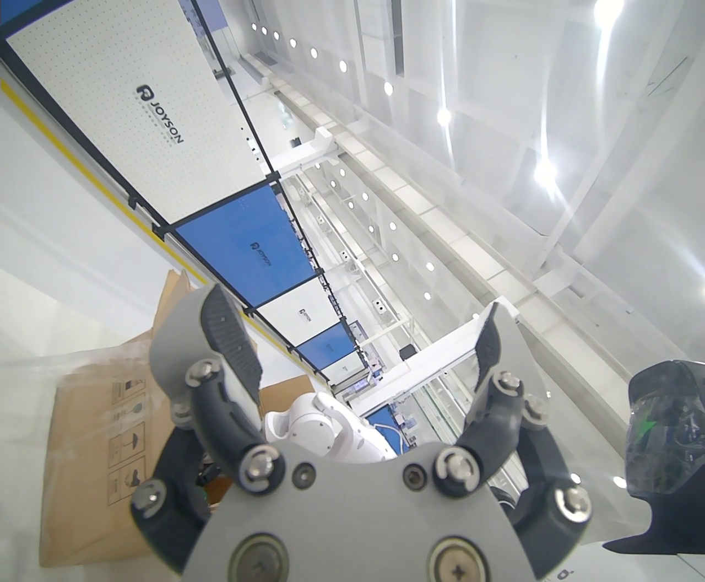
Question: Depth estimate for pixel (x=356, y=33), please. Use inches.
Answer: 220.7 in

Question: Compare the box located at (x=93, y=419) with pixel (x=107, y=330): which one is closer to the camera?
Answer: The box located at (x=93, y=419)

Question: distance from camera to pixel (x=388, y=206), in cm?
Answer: 730.0 cm

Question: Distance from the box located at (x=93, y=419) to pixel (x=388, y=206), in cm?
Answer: 752.6 cm

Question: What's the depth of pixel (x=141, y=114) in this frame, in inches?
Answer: 66.0 in

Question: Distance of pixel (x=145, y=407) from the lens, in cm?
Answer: 29.0 cm

